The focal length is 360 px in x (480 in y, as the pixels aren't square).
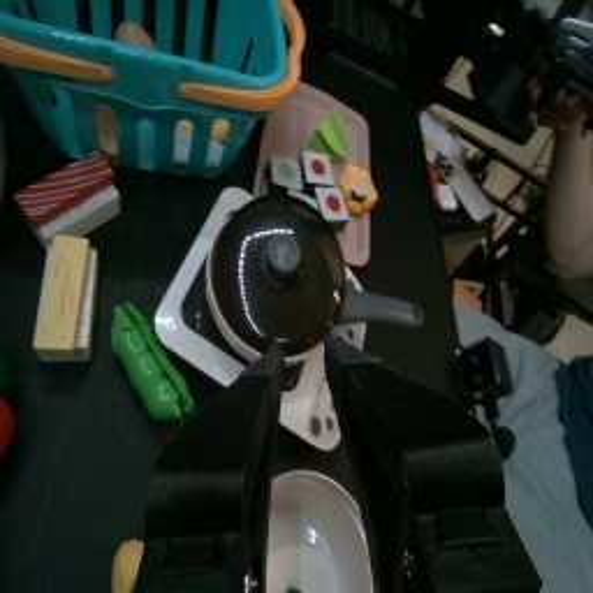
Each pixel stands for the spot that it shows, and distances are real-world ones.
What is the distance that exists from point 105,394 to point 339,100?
0.421 meters

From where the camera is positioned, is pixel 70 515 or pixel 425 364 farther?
pixel 425 364

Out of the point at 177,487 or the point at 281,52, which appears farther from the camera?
the point at 281,52

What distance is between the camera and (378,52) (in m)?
0.590

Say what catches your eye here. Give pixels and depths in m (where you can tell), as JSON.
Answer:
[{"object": "white scale", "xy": [205, 302]}, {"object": "yellow block", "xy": [66, 297], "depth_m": 0.269}, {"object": "green pod", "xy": [151, 371], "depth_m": 0.272}, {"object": "black pot", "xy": [290, 269], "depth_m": 0.266}, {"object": "white bowl", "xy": [313, 533], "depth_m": 0.291}]

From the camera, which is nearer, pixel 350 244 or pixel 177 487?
pixel 177 487

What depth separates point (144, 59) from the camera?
26.3 cm

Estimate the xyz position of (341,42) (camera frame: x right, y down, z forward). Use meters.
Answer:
(0.069, -0.301, 0.563)

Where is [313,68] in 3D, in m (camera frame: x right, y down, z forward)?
(0.024, -0.254, 0.529)

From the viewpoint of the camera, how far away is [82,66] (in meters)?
0.256

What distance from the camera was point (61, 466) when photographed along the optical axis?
0.250 meters

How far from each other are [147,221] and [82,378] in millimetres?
123

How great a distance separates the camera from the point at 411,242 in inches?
18.41

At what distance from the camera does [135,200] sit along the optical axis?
344 millimetres

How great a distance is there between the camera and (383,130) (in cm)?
53.4

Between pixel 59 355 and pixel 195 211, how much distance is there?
157 millimetres

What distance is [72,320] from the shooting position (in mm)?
265

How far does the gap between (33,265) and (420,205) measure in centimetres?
44.5
